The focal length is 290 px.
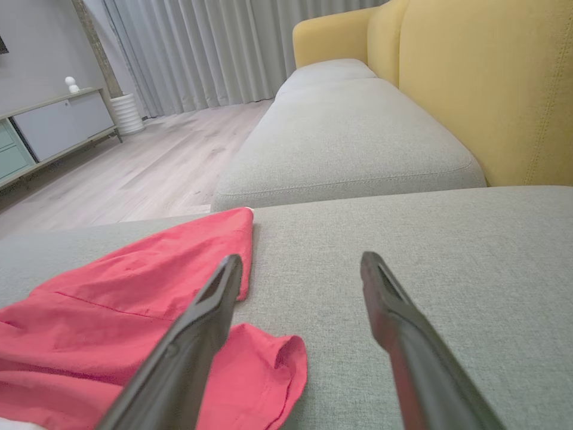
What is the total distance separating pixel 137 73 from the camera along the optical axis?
3.660 metres

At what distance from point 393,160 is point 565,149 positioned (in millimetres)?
269

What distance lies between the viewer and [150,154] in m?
2.366

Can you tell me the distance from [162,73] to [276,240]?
399.3 cm

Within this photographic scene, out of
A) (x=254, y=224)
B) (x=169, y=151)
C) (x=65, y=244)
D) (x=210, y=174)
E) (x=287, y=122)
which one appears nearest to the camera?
(x=254, y=224)

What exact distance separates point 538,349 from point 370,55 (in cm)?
238.2

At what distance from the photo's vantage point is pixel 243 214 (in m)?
0.361

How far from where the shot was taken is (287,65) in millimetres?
3441

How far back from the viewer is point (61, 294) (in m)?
0.237

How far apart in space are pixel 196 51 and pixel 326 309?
3909 mm

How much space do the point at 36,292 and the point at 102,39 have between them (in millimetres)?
3857

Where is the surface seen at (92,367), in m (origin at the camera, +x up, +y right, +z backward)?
(-0.104, -0.133, -0.193)

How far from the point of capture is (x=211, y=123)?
2.965 meters

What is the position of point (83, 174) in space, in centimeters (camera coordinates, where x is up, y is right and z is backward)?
(30.3, -151.1, -224.6)

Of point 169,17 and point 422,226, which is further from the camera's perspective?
point 169,17

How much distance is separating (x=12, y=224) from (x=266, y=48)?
287.7cm

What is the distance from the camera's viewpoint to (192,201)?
145.5cm

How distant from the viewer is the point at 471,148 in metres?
0.639

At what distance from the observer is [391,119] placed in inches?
29.40

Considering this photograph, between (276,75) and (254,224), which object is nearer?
(254,224)

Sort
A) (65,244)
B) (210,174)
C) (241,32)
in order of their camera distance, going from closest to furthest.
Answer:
(65,244)
(210,174)
(241,32)

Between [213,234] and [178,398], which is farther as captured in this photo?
[213,234]

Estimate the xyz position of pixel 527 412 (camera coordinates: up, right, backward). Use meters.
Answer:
(-0.115, 0.141, -0.152)
